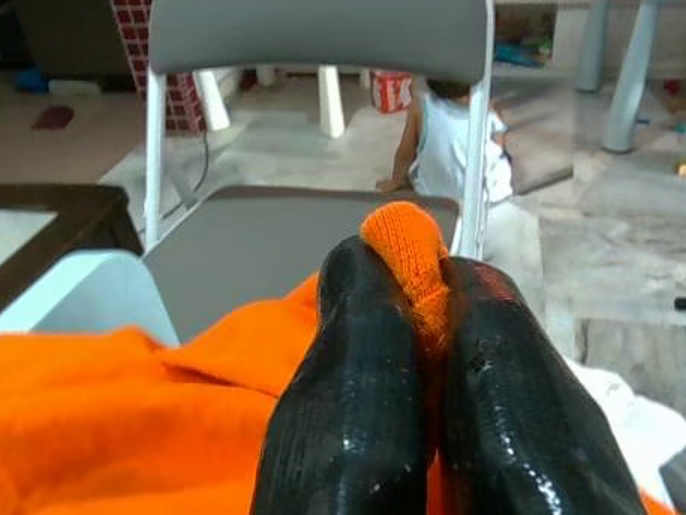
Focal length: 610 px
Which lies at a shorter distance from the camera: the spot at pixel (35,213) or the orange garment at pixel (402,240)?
orange garment at pixel (402,240)

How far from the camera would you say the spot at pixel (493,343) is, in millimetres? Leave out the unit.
66

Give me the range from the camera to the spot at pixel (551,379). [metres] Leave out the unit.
0.062

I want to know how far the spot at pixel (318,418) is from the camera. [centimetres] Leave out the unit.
6.1

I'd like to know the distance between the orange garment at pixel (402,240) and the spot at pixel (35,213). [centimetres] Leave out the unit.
87.6

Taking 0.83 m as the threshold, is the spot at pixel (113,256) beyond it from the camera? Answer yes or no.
No

